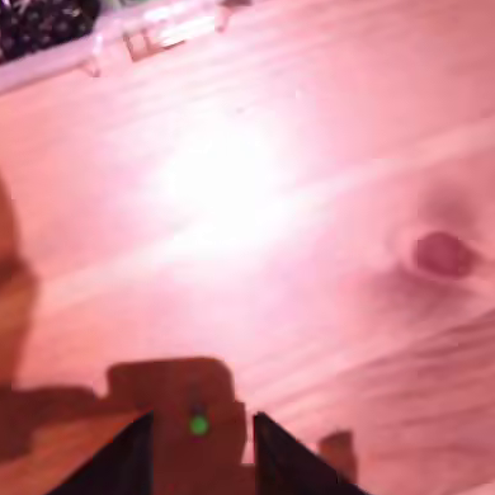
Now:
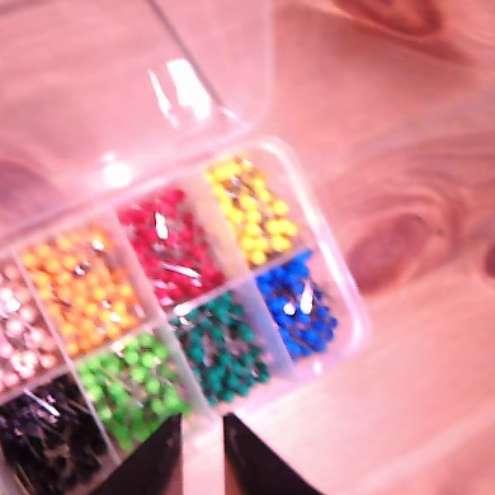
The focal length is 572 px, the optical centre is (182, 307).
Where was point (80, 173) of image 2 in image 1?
out of view
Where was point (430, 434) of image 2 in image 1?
out of view
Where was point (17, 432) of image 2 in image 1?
out of view
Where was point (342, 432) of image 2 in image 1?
[414, 72]
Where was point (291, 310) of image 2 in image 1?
out of view
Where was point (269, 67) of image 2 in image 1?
out of view
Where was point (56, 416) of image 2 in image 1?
out of view
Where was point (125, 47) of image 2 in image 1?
out of view
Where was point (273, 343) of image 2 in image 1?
out of view
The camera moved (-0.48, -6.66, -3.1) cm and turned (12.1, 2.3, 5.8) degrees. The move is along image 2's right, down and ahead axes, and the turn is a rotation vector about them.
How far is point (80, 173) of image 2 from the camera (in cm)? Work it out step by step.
Match in image 1: out of view, so can't triangulate
Depth by eye: about 15.4 cm
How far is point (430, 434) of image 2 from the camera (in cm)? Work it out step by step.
Match in image 1: out of view, so can't triangulate
Depth by eye: about 18.0 cm
